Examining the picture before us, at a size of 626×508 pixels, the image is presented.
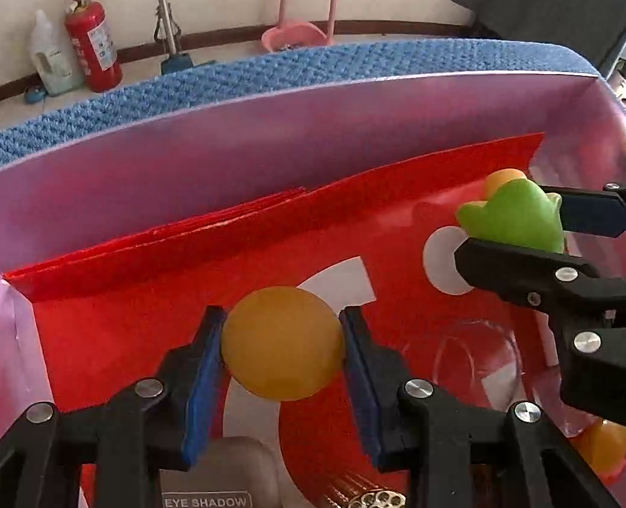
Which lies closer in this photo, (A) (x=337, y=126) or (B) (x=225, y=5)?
(A) (x=337, y=126)

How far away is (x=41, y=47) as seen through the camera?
0.758 m

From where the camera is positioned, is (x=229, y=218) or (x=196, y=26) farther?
(x=196, y=26)

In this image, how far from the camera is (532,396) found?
0.473ft

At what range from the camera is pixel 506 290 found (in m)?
0.115

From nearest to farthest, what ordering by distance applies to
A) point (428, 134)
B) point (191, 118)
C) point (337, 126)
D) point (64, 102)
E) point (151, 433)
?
point (151, 433) → point (191, 118) → point (337, 126) → point (428, 134) → point (64, 102)

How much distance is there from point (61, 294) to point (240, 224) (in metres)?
0.076

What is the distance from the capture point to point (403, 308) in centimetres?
15.3

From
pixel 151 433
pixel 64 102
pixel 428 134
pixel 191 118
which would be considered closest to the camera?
pixel 151 433

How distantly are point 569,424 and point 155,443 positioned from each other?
0.567 ft

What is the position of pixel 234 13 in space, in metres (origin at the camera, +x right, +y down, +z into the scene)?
(-0.246, -0.784, 1.014)

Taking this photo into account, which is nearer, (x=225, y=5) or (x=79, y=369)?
(x=79, y=369)

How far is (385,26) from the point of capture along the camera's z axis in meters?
1.263

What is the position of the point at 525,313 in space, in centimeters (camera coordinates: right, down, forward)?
(10.5, 3.1, 16.1)

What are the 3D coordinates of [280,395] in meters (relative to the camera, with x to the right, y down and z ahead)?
(-0.009, 0.043, 0.105)

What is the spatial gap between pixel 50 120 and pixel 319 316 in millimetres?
173

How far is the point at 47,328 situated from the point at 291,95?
0.126m

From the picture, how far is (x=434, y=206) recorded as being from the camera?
168mm

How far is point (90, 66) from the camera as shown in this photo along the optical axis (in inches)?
34.15

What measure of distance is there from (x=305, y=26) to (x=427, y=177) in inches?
47.36

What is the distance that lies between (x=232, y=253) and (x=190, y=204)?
0.029 m

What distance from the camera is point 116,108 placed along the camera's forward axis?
0.165 meters

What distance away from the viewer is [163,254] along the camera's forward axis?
124mm
